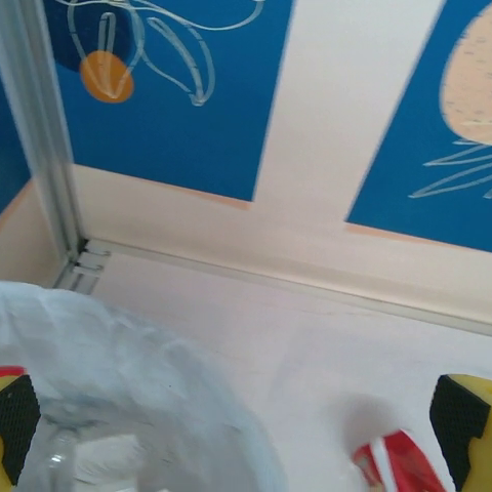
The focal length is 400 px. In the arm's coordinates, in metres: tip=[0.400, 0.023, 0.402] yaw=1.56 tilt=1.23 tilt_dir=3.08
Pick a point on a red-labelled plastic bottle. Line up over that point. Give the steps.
Red-labelled plastic bottle: pixel (399, 456)
Where the gripper would land: below the image
Gap right in the image ≈ 0.208 m
Gap up in the image ≈ 0.088 m
Image right, in the arm's axes = (cos(yaw), sin(yaw)) = (cos(1.56), sin(1.56)) = (0.011, 1.000)
Image up, in the arm's axes = (-sin(yaw), cos(yaw)) = (-1.000, 0.011)
Move = gap right × image right + gap up × image up = 0.208 × (0.011, 1.000) + 0.088 × (-1.000, 0.011) = (-0.086, 0.209) m
New position = tip + move = (0.400, 0.023) + (-0.086, 0.209) = (0.314, 0.232) m
Distance to move = √((-0.086)² + 0.209²) = 0.226 m
Already lined up (within 0.02 m)? 0.226 ≥ 0.02, so no
